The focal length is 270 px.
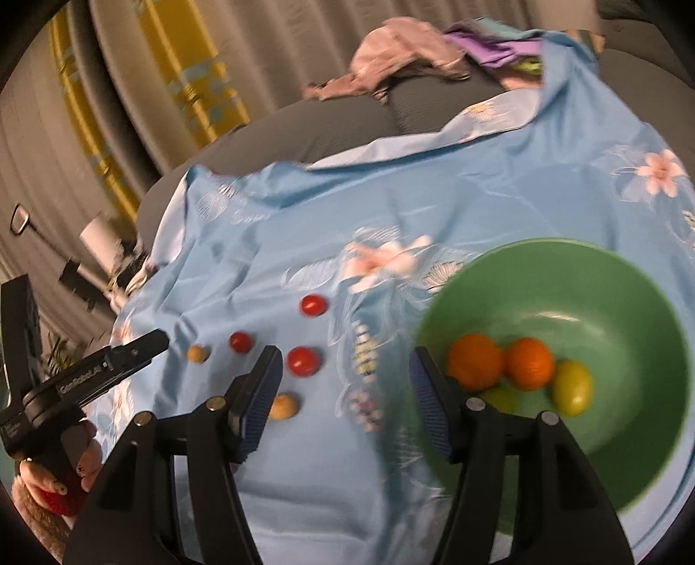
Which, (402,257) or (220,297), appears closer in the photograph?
(402,257)

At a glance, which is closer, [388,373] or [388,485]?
[388,485]

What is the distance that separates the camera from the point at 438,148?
456mm

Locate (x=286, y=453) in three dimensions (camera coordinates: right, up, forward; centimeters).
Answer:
(-5.6, -15.1, 20.0)

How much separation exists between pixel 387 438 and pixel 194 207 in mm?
604

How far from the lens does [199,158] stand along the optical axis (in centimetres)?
54.3

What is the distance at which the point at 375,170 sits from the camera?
511 millimetres

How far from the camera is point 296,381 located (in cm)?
25.3

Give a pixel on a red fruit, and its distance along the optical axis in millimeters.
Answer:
[303, 361], 240 millimeters

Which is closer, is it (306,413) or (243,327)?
(306,413)

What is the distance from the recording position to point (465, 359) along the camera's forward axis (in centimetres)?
17.0

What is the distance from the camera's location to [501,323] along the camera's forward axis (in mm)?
200

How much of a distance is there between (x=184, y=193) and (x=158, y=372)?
1.423ft

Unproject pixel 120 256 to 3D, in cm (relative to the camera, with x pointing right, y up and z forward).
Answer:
(-71.5, 8.9, 60.7)

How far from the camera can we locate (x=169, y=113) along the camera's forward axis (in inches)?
28.10

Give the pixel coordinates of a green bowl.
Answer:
(608, 313)

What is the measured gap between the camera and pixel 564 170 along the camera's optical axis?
345mm

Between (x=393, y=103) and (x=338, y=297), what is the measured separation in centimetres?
45.0

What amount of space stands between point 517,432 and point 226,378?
1.002 feet
